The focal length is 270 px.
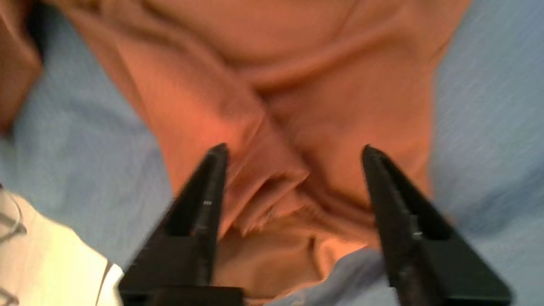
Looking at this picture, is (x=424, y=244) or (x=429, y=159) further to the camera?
(x=429, y=159)

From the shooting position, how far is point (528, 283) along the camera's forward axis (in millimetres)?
166

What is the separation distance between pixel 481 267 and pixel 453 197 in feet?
0.376

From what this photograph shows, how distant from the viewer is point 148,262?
0.063m

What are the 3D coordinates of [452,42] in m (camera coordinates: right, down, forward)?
(0.088, -0.055, 0.133)

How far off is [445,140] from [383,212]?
3.60 inches

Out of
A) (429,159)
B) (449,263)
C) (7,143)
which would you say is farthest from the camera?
(7,143)

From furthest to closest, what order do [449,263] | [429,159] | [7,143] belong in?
[7,143], [429,159], [449,263]

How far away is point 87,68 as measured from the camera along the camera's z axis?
6.77 inches

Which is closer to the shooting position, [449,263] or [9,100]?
[449,263]

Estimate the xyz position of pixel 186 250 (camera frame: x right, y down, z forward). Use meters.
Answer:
(-0.021, 0.023, 0.067)

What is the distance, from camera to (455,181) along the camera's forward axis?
157 mm

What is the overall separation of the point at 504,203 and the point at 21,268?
194.4 cm

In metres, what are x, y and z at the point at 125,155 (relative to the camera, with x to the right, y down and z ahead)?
(-0.100, 0.001, 0.184)

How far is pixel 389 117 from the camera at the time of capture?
0.501 feet

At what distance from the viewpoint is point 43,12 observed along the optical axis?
0.173 metres

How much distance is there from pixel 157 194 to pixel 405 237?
16.0 cm

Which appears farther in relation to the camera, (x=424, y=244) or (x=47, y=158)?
(x=47, y=158)

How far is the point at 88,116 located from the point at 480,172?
245 mm

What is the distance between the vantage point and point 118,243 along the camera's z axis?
8.34 inches

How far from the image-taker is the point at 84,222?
21.8 centimetres

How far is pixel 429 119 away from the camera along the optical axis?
15.0 centimetres

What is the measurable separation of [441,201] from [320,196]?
0.072 metres
